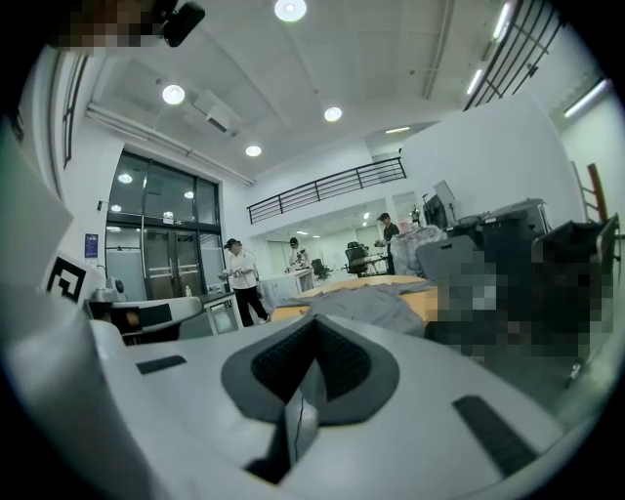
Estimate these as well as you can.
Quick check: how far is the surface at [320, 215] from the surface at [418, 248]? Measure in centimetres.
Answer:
About 404.1cm.
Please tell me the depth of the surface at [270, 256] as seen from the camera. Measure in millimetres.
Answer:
About 6789mm.
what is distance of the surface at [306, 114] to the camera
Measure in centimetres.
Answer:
About 424.0cm.
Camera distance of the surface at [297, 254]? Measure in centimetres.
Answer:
About 378.0cm.
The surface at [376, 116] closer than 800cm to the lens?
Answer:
Yes.
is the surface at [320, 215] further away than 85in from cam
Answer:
Yes.
